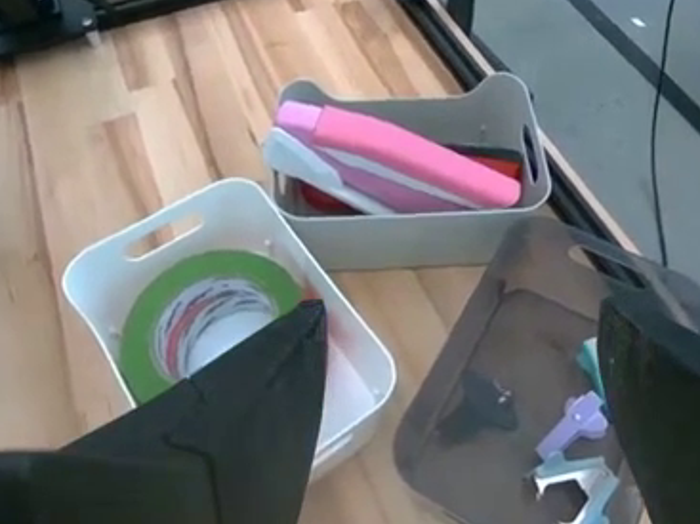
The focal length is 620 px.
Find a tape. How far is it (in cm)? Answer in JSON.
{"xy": [227, 290], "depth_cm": 42.6}
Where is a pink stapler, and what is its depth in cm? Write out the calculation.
Location: (401, 170)
Edges: (278, 121), (470, 209)
Size in the image = √((470 − 278)² + (209 − 121)²) = 211 px
Actual size ≈ 14.5 cm
Depth = focal length × actual size / size in the image = 620 × 14.5 / 211 = 42.6 cm
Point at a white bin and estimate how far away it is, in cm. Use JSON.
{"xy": [245, 225], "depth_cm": 45.3}
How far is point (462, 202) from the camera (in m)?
0.435
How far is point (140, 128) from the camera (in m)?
0.564
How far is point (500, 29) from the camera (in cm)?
198.2
